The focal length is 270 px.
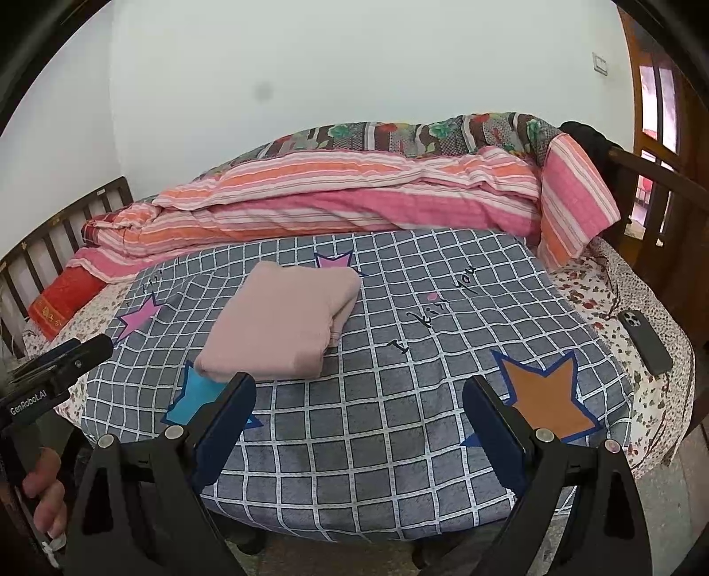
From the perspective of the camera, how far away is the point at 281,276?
0.471 meters

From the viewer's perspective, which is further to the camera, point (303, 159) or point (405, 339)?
point (303, 159)

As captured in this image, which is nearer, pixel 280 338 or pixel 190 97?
pixel 280 338

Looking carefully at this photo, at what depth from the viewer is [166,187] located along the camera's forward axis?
0.937 metres

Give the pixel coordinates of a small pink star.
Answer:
[335, 260]

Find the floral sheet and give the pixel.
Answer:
(643,399)

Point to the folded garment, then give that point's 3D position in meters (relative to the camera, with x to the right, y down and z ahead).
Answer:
[284, 319], at (-0.097, 0.023, 0.344)

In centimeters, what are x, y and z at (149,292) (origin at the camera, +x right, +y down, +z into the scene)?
(-53.5, -2.3, 54.6)

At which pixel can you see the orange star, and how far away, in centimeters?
(545, 395), 25.9 centimeters

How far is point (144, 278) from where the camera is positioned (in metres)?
0.582

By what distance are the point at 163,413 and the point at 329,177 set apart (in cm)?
57.2

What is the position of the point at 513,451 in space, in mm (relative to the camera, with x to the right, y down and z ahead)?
(47, 46, 64)

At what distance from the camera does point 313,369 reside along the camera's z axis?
29.0 cm

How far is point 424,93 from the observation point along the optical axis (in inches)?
24.19

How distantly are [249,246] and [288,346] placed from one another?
1.287ft

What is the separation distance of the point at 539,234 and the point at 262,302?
622 millimetres

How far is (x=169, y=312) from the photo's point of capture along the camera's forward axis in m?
0.463

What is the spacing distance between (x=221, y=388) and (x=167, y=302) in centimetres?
27.7

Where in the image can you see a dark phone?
[645,341]

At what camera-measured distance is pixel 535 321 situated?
1.166ft

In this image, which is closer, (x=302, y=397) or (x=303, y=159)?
(x=302, y=397)

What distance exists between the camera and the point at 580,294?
0.401 metres
